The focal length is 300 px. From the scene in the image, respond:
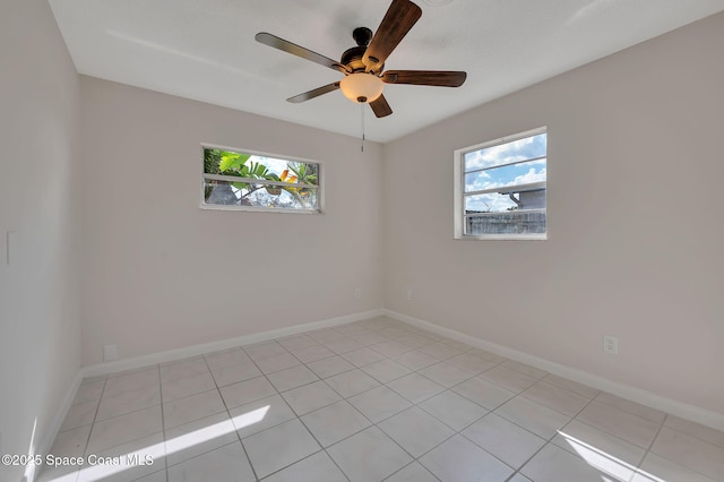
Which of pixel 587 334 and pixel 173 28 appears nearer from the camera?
pixel 173 28

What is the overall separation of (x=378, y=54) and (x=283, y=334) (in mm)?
2995

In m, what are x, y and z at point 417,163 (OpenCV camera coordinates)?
(0.73, -1.01, 3.84)

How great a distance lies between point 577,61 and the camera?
90.4 inches

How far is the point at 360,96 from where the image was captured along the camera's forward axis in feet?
6.22

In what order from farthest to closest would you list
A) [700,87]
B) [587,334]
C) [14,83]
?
[587,334] > [700,87] > [14,83]

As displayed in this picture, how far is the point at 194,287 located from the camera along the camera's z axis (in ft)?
9.69

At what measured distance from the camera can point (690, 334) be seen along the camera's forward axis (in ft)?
6.29

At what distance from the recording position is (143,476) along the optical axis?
147cm

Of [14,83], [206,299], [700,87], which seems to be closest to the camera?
[14,83]

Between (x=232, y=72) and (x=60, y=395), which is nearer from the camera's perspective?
(x=60, y=395)

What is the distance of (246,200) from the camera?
3.30 metres

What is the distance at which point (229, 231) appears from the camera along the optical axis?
3.14 m

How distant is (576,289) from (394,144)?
284 centimetres

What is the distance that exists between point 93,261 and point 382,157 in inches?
139

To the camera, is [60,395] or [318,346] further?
[318,346]

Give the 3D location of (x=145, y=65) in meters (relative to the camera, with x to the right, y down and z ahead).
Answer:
(-1.71, -1.39, 2.34)

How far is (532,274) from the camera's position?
2.70 m

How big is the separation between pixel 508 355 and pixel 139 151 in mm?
3962

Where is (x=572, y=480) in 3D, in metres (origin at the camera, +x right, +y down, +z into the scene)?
(1.04, 1.18, 1.46)

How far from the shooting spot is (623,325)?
2.18m

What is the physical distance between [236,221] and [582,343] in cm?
339

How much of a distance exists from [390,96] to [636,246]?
91.5 inches
